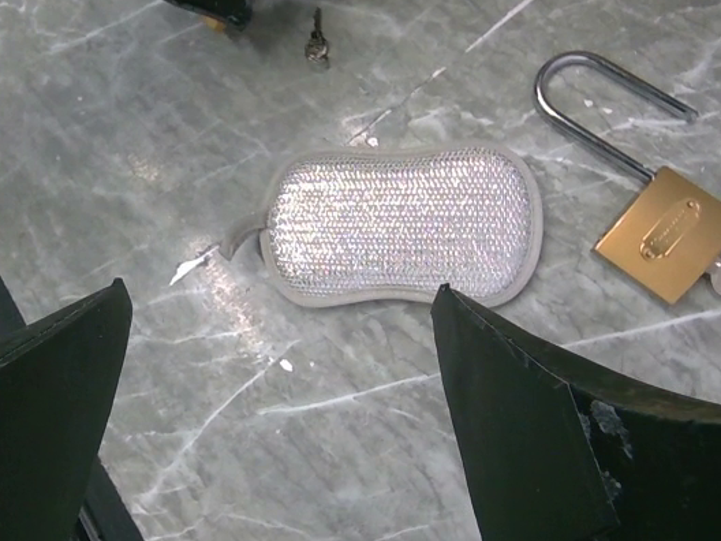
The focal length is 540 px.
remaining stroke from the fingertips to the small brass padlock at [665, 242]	3.4 inches
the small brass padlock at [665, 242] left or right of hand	right
